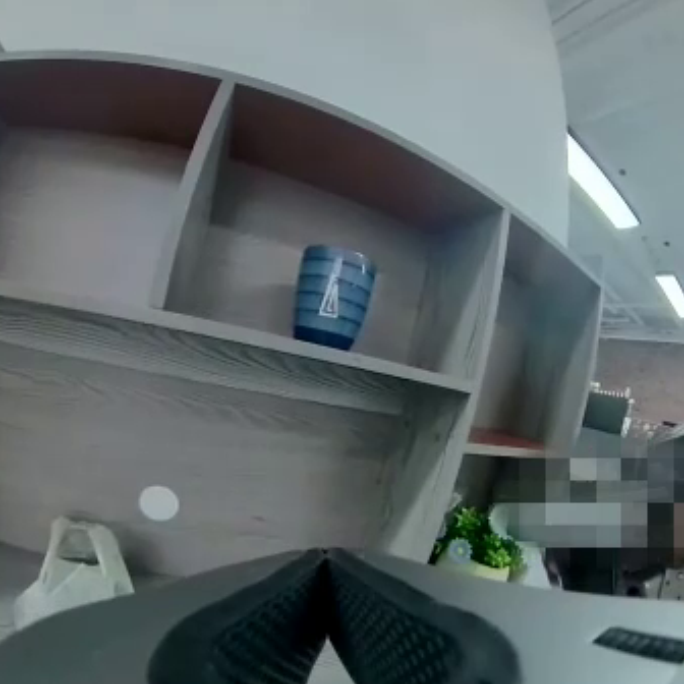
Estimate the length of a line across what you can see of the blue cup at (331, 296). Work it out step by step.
Real size ≈ 6.9 cm
Edge pixels: (295, 289), (367, 303)
Size in the image = √((367 - 295)² + (303 - 289)²) = 73 px
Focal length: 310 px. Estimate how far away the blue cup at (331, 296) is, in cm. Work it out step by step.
Distance from the camera = focal length × real size / size in the image = 310 × 6.9 / 73 = 29.3 cm
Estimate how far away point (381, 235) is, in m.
0.387
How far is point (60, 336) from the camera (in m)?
0.270
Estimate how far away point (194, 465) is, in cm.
35.3
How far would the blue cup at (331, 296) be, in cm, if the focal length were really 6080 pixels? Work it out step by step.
Distance from the camera = focal length × real size / size in the image = 6080 × 6.9 / 73 = 574.7 cm
